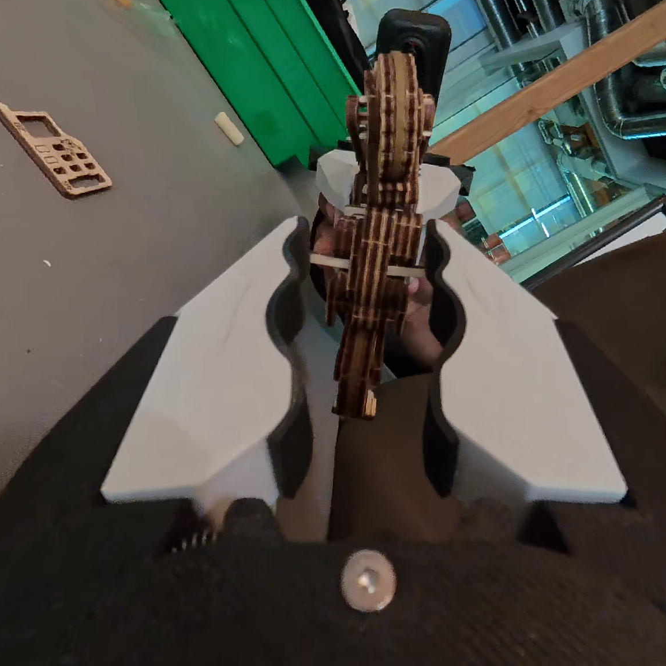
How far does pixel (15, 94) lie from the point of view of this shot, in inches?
6.8 inches.
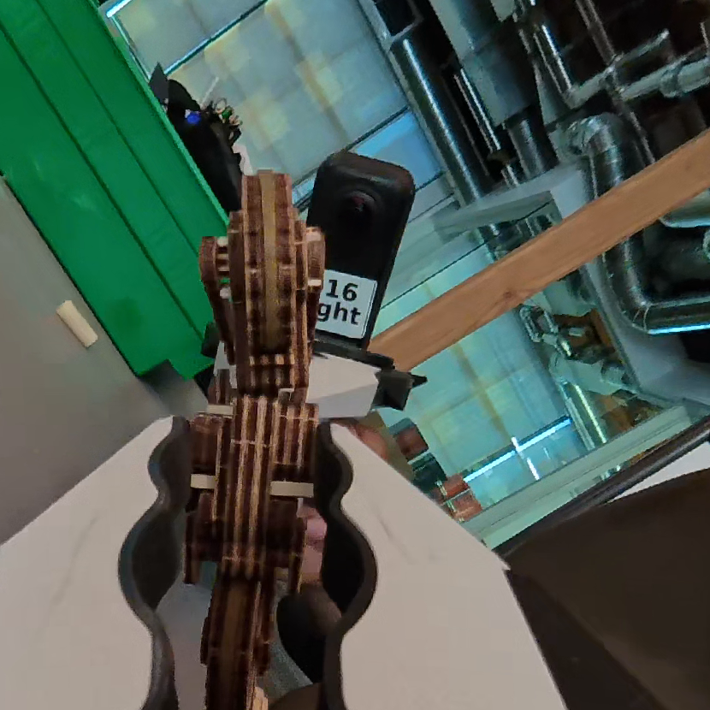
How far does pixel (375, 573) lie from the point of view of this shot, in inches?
3.5 inches.
